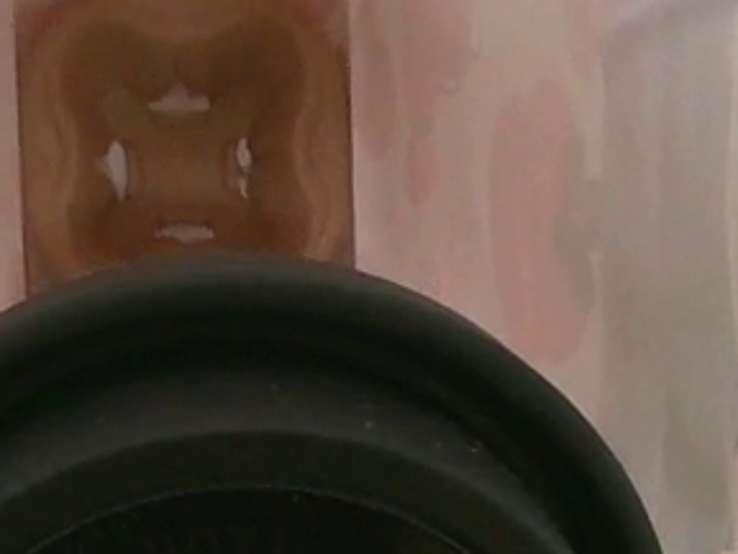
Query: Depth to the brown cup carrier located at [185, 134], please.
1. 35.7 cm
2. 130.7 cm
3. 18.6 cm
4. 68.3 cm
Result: 1
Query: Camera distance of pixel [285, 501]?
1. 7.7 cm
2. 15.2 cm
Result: 1
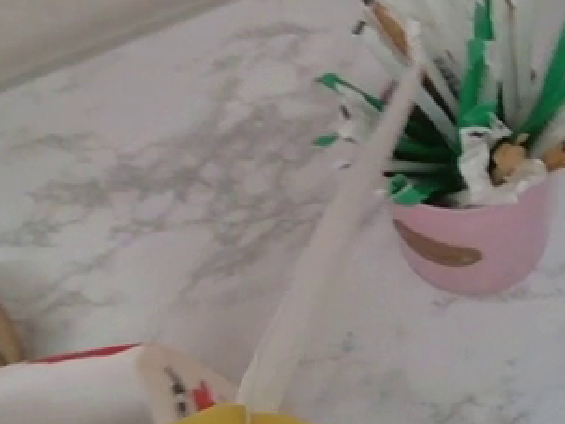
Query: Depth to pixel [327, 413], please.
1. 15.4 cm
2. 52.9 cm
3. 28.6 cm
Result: 2
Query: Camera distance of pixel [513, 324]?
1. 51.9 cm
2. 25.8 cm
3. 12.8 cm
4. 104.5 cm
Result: 1
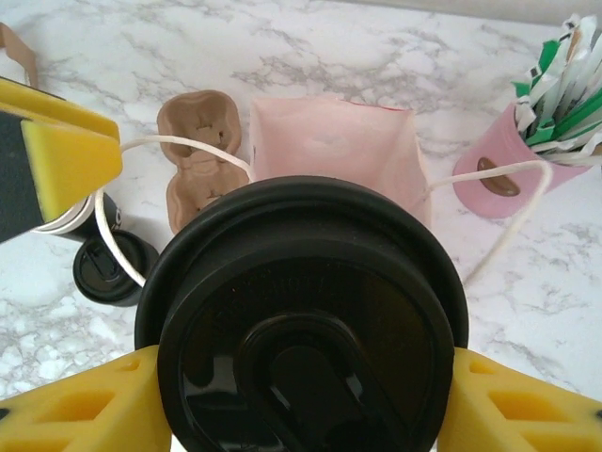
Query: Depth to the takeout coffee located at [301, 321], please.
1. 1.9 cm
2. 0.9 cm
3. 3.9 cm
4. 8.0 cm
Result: 4
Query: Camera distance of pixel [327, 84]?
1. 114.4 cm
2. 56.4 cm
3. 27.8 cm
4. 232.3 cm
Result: 2
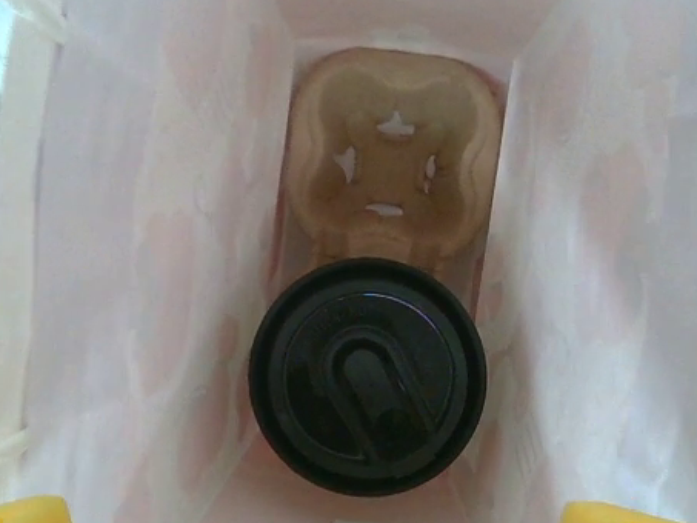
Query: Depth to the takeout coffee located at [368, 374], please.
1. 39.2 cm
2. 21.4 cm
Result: 2
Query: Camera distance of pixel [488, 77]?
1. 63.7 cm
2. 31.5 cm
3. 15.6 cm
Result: 2
